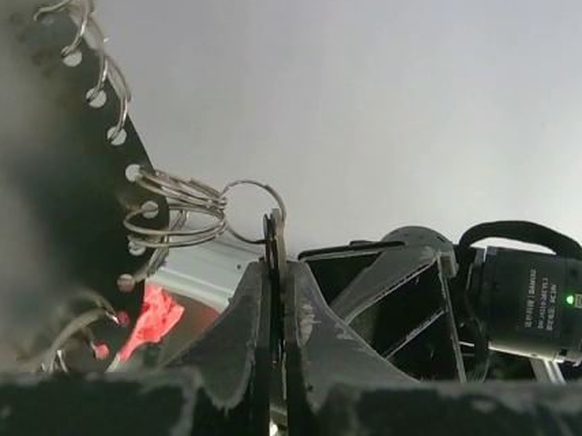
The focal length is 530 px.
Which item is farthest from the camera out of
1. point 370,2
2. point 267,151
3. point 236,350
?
point 267,151

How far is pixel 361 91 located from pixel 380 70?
0.038 metres

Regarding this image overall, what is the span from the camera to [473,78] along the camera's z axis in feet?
2.257

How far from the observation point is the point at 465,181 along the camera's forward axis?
2.600 ft

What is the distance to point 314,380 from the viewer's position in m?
0.069

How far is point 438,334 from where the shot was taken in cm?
20.8

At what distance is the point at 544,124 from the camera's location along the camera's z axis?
2.378ft

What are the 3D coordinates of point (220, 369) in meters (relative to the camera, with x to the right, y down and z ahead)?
(-0.010, 0.021, 0.075)

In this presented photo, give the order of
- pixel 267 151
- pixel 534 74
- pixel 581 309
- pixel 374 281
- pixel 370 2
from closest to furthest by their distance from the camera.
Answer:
pixel 374 281 < pixel 581 309 < pixel 370 2 < pixel 534 74 < pixel 267 151

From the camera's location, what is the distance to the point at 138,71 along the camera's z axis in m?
0.698

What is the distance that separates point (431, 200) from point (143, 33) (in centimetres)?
47.9

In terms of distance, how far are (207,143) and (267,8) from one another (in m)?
0.217

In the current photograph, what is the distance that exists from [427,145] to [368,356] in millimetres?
708

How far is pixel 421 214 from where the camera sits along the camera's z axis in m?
0.838

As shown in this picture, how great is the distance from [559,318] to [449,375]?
91 millimetres

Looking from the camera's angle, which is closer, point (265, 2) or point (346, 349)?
point (346, 349)

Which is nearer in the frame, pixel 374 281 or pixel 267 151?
pixel 374 281

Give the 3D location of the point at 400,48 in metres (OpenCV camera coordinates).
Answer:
(0.138, -0.215, 0.665)

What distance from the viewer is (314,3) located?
0.633m

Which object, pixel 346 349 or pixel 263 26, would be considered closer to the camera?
pixel 346 349

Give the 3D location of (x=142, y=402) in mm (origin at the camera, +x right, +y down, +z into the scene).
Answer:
(-9, 11, 33)

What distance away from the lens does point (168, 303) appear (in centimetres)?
101.9

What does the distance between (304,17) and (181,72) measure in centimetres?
17.9
